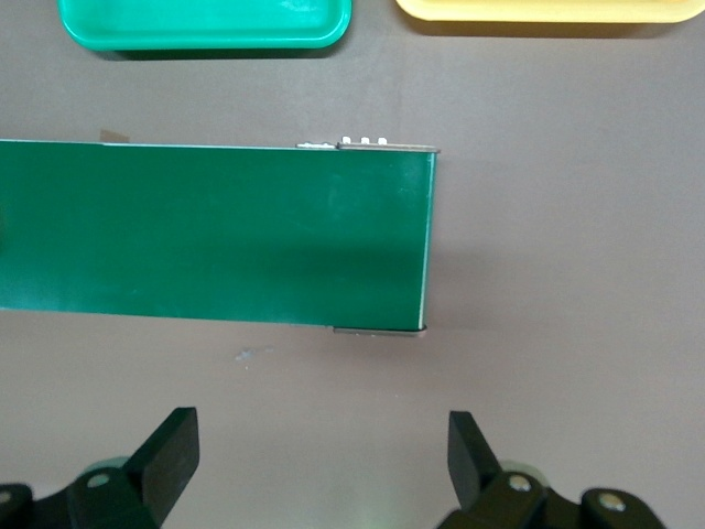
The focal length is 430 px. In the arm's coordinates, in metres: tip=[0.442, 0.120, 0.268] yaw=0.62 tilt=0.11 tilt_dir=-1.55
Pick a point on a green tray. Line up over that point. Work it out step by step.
Green tray: pixel (101, 24)
Where the gripper would land: (355, 286)
Gap right in the image ≈ -0.234 m
Gap up in the image ≈ 0.230 m
Image right, in the arm's axes = (cos(yaw), sin(yaw)) = (cos(0.62), sin(0.62)) = (0.814, 0.581)
Image up, in the arm's axes = (-sin(yaw), cos(yaw)) = (-0.581, 0.814)
Move = gap right · image right + gap up · image up = -0.234 · (0.814, 0.581) + 0.230 · (-0.581, 0.814) = (-0.324, 0.051) m
Goal = tip + move = (0.442, 0.120) + (-0.324, 0.051) = (0.118, 0.171) m
Length of the move = √((-0.324)² + 0.051²) = 0.328 m
Lined up already (within 0.02 m)? 0.328 ≥ 0.02, so no
